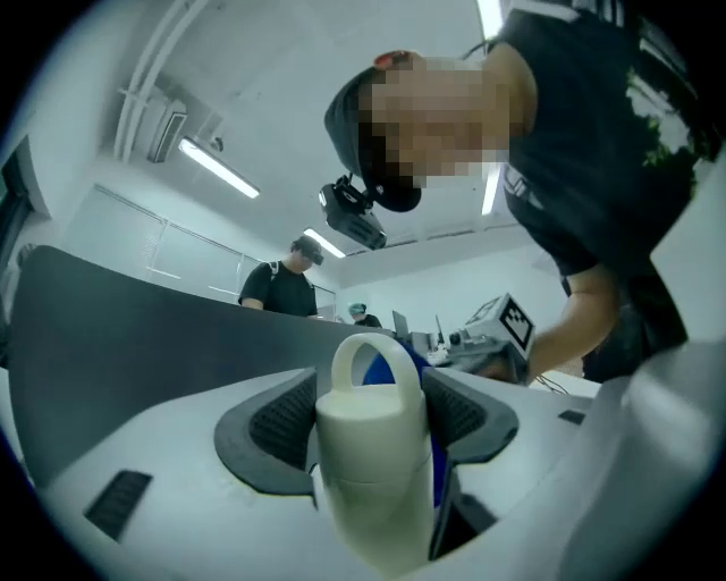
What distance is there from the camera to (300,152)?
201.1cm

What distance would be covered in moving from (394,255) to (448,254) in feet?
4.458

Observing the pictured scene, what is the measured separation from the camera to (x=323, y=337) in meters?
0.296

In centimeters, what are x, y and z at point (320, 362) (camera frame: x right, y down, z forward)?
(-7.9, 12.6, 27.5)

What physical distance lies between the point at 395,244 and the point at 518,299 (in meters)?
3.187

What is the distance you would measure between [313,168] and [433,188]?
208.2 cm

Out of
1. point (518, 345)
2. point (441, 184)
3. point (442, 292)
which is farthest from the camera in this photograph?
point (442, 292)

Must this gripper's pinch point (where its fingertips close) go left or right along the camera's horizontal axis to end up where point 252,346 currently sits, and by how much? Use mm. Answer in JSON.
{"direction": "left", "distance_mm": 143}

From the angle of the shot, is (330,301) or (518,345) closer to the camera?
(518,345)

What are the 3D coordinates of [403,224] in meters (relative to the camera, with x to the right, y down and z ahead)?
(0.837, -1.500, 3.737)

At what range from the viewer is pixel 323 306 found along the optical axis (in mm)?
3926

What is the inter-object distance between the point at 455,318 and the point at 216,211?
15.300ft

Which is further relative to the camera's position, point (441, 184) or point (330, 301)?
point (330, 301)

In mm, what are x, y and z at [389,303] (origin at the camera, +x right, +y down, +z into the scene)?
(549, 338, 4053)

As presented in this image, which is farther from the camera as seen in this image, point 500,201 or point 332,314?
point 332,314

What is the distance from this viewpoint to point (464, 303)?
335.5 cm

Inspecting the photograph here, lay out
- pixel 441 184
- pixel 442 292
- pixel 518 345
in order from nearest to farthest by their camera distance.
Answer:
pixel 518 345 < pixel 441 184 < pixel 442 292

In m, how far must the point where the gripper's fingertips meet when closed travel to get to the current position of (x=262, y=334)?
0.161

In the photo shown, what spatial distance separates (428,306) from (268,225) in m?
3.640

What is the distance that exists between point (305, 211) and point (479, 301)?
4.035 m

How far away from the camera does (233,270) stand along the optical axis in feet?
6.919

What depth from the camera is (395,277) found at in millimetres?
4189

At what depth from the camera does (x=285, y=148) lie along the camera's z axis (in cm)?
189.7

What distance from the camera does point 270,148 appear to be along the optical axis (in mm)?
1839

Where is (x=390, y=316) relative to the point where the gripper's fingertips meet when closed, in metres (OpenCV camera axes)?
(0.556, 0.570, 3.839)

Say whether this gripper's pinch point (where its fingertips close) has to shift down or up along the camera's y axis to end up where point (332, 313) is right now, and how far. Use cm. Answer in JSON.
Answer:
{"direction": "down", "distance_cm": 56.3}

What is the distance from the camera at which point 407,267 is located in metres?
4.134
